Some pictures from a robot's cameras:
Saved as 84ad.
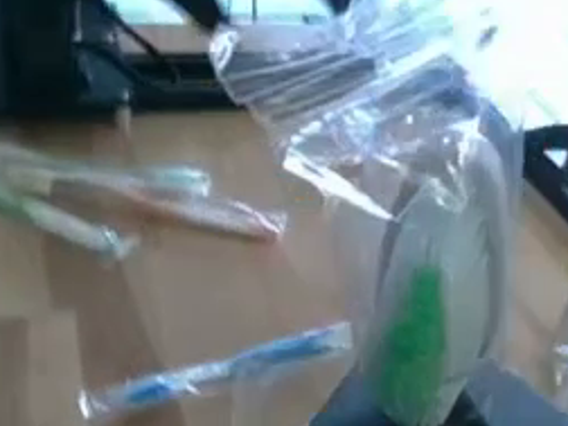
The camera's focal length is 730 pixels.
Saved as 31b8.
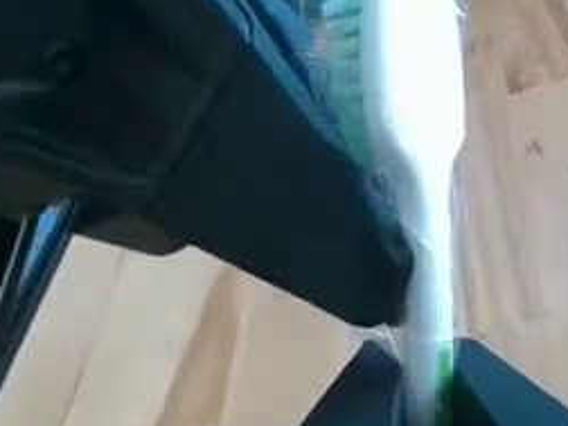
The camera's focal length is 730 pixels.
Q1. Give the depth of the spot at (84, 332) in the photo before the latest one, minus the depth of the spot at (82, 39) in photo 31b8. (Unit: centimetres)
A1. 29.9 cm

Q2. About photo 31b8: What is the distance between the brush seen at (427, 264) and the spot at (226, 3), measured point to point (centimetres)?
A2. Roughly 4.4 cm

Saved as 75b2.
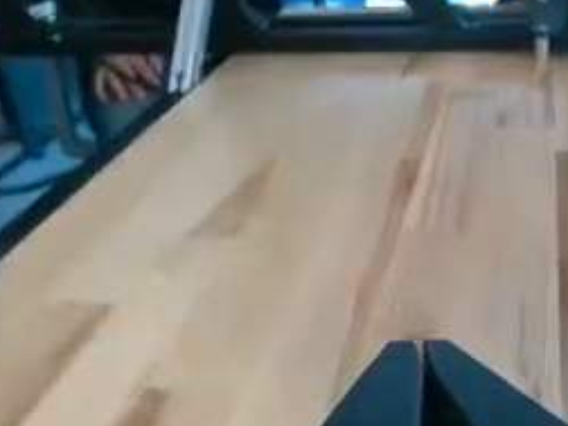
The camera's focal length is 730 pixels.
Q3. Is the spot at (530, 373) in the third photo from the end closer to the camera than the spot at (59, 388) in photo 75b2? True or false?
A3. False

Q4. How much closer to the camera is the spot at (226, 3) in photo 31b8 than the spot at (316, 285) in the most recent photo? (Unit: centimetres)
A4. 27.2 cm

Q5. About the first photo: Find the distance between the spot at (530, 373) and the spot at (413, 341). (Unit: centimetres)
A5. Roughly 35.7 cm

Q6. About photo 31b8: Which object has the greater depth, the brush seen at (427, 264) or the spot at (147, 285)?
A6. The spot at (147, 285)

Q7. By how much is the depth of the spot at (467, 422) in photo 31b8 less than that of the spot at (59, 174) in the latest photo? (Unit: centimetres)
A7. 43.7 cm

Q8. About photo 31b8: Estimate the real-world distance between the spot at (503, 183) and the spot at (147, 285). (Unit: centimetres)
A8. Roughly 18.3 cm

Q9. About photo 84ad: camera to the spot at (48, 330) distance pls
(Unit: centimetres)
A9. Roughly 39.8 cm

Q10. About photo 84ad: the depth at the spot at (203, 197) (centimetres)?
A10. Roughly 50.0 cm

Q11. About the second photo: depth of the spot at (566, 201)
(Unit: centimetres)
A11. Roughly 29.4 cm

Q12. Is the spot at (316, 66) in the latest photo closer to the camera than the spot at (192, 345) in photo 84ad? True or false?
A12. False

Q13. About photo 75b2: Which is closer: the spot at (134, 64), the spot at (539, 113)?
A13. The spot at (539, 113)

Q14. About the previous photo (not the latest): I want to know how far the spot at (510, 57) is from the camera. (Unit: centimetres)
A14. Roughly 39.3 cm

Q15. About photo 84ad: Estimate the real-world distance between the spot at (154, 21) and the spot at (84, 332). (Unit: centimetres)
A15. Roughly 38.0 cm

